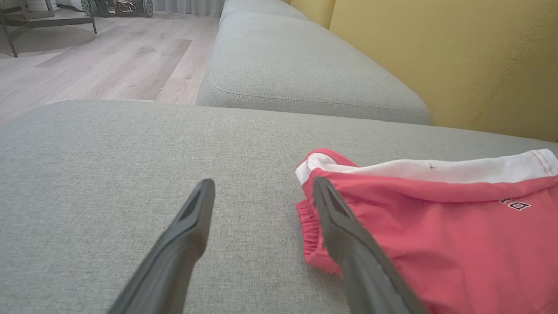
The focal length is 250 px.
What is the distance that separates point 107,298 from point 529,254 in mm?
287

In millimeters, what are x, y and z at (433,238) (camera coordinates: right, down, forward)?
(101, 53, 166)

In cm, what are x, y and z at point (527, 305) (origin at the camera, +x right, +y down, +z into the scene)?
(14.8, 8.8, 14.5)

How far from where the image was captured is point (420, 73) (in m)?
0.721

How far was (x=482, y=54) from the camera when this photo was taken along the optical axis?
551 millimetres

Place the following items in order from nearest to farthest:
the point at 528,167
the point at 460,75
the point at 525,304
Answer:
the point at 525,304
the point at 528,167
the point at 460,75

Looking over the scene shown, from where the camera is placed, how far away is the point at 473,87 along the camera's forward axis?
57.3 cm

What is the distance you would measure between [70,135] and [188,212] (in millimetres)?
268

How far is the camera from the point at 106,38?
5.933 ft

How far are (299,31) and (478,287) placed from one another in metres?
1.039

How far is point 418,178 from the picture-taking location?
0.695 feet

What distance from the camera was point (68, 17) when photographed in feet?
7.262

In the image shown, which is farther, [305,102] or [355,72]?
[355,72]

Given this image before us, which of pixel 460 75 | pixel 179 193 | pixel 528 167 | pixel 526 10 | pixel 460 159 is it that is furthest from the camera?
pixel 460 75

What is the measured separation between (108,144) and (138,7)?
10.257 feet

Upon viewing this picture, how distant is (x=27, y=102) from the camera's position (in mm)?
954

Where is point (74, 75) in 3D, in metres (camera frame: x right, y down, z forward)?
(-1.067, -0.430, 1.218)

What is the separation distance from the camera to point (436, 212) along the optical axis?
0.629 feet

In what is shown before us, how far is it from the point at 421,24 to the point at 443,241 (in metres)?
0.772

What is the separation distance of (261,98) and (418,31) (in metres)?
0.549

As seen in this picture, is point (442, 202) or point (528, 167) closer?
point (442, 202)

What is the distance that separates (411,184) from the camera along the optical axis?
190 millimetres

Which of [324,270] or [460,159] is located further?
[460,159]
